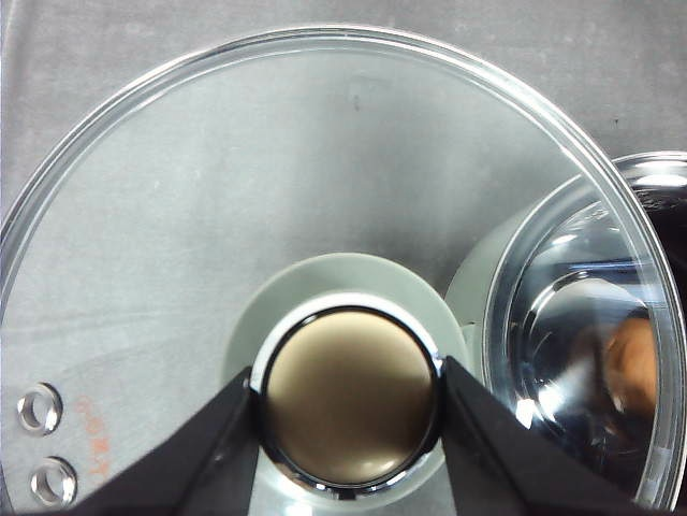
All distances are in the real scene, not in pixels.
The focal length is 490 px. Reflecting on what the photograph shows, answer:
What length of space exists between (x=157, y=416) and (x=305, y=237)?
0.609ft

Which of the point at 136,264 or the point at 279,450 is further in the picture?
the point at 136,264

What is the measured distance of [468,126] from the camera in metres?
0.448

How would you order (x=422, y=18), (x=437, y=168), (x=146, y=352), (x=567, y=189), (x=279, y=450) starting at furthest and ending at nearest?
1. (x=422, y=18)
2. (x=437, y=168)
3. (x=146, y=352)
4. (x=567, y=189)
5. (x=279, y=450)

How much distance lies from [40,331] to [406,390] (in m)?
0.397

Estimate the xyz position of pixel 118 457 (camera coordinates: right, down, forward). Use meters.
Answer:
(-0.184, 0.154, 0.378)

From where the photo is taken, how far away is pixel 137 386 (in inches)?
15.41

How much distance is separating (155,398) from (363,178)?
0.251 m

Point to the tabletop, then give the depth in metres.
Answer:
(98, 44), 0.465 metres

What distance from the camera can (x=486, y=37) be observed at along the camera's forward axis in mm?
470

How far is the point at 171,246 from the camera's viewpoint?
42.0cm

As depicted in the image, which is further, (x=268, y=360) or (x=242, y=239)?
(x=242, y=239)

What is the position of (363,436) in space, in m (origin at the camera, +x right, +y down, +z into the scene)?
(0.001, 0.040, 0.109)

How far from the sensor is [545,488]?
0.072 metres

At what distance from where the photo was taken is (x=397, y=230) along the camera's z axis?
0.425 metres

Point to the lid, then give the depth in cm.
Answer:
(269, 215), 42.7 cm

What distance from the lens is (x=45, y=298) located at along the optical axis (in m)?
0.407

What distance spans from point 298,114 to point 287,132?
21mm

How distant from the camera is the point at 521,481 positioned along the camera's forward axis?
7.4 centimetres
